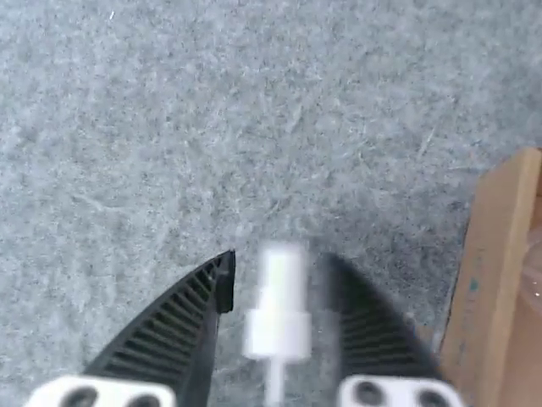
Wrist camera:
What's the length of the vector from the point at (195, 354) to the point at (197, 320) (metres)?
roughly 0.011 metres
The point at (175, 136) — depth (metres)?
roughly 0.202 metres
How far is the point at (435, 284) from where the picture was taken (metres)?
roughly 0.171 metres
